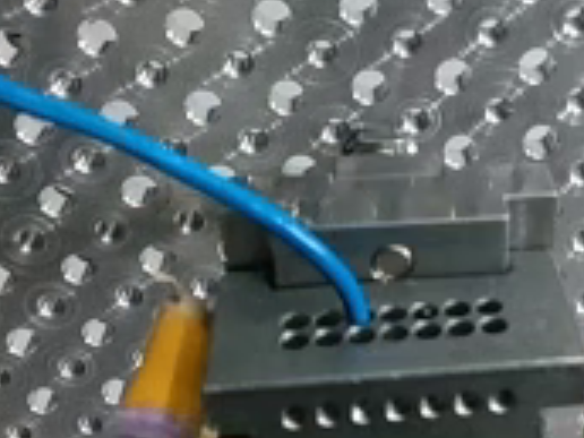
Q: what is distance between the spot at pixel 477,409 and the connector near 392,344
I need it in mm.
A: 12 millimetres.
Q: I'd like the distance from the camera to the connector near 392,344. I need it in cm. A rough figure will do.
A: 12 centimetres.
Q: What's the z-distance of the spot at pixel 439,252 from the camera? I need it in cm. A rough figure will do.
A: 12 centimetres.
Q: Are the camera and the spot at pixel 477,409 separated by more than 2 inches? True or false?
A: True.
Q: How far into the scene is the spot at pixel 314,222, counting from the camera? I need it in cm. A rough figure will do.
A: 12 centimetres.
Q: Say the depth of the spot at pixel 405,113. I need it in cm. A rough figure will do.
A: 25 centimetres.
